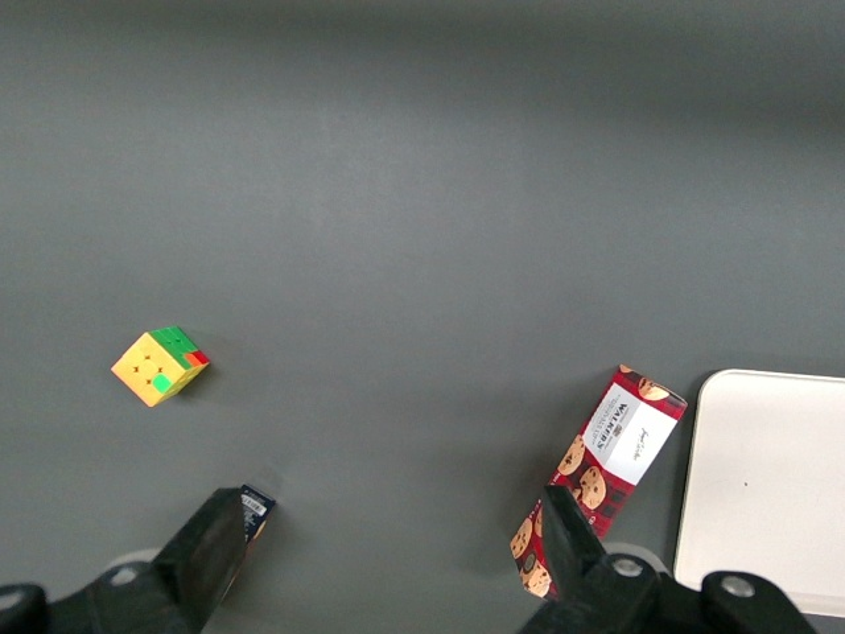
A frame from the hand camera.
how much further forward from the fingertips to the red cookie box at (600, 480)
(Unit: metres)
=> ~0.293 m.
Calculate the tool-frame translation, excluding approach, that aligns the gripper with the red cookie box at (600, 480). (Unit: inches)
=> Right by 6.9 in; down by 5.7 in.
